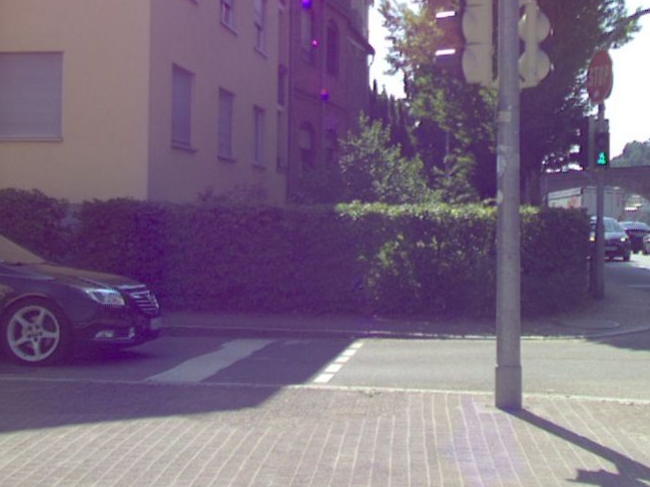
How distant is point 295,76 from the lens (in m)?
28.8

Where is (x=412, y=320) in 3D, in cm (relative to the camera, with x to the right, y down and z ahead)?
(127, 107, 1432)

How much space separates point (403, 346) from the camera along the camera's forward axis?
1216 cm

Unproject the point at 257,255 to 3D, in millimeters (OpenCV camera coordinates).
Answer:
(-968, 174, 14407)

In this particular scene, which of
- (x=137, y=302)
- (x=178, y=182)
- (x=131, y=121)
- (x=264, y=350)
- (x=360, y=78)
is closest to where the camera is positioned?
(x=137, y=302)

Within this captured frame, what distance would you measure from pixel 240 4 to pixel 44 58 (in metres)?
6.84

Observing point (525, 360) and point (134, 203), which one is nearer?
point (525, 360)

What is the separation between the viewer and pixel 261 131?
25.3m

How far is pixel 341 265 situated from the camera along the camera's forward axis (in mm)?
14384

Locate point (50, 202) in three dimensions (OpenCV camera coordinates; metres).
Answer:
(-4.50, -0.67, 16.39)

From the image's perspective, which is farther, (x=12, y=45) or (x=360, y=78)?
(x=360, y=78)

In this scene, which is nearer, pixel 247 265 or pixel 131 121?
pixel 247 265

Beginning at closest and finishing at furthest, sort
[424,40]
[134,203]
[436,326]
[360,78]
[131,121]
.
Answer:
[436,326]
[134,203]
[131,121]
[424,40]
[360,78]

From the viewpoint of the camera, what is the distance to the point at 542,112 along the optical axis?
18.4 m

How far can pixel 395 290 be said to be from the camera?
567 inches

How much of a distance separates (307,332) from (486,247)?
3004 mm

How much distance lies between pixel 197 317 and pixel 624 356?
607 cm

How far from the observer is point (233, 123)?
72.7ft

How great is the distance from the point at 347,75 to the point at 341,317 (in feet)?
69.2

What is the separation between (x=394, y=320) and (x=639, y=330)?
132 inches

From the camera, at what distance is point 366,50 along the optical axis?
36.4 meters

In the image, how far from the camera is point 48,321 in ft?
32.2

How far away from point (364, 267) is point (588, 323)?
3.28 m
